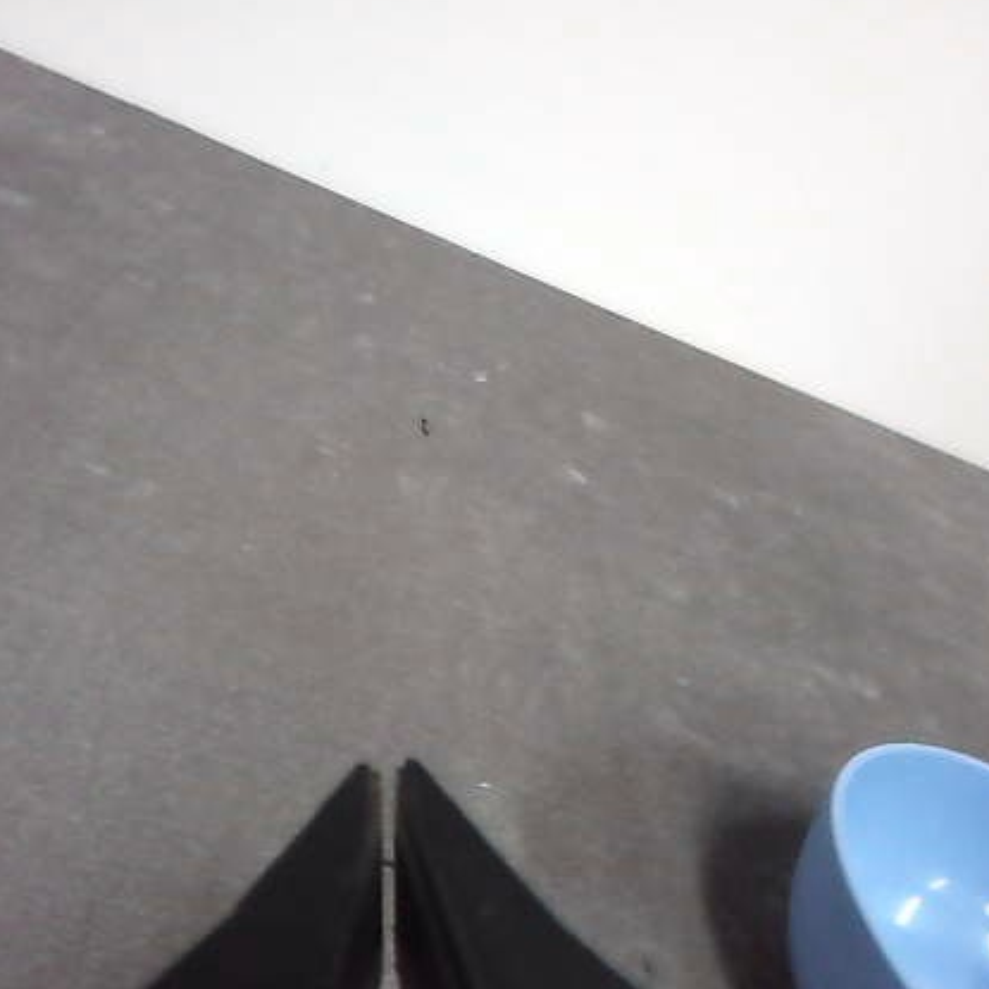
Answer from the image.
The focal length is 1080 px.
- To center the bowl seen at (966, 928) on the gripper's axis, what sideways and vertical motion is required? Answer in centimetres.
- right by 16.5 cm, down by 14.5 cm
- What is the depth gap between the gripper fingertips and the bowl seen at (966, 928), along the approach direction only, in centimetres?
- about 14.9 cm
